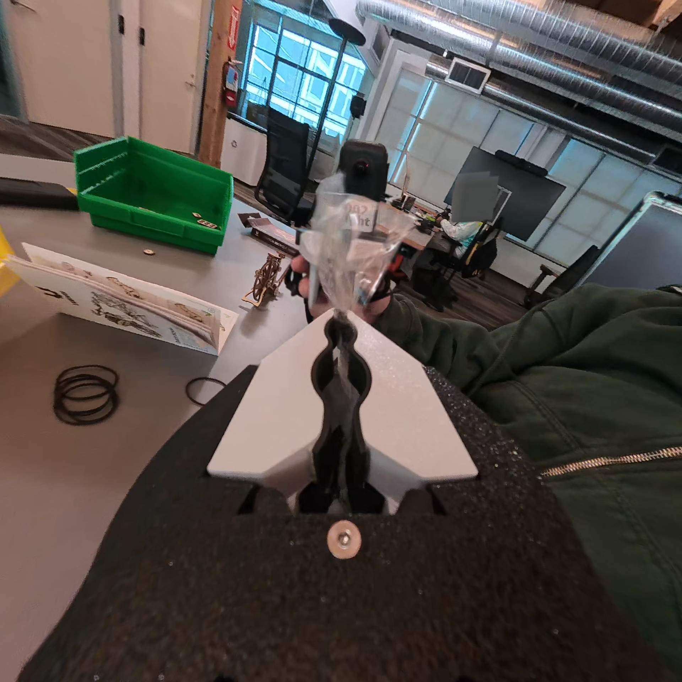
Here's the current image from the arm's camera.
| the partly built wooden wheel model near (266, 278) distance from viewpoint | 44.7 cm. |
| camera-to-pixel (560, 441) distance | 25.2 cm. |
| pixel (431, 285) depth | 341.2 cm. |
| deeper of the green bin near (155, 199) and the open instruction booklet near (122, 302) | The green bin. |
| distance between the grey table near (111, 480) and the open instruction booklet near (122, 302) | 14.6 cm. |
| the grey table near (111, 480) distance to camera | 20.1 cm. |
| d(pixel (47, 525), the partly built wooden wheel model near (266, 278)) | 35.1 cm. |
